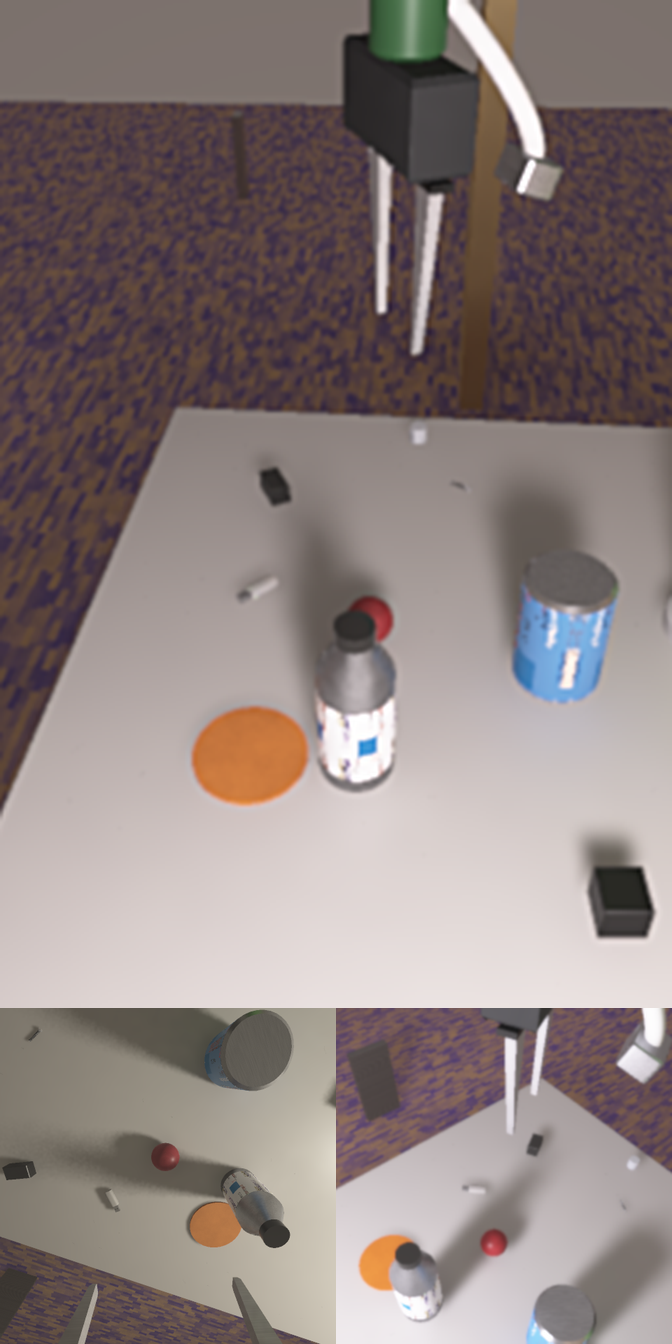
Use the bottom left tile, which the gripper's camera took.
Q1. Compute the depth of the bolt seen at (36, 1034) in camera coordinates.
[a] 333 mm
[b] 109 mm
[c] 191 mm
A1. a

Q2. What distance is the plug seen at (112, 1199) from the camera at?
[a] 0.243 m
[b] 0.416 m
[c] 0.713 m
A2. b

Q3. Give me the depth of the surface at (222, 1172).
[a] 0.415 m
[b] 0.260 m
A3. a

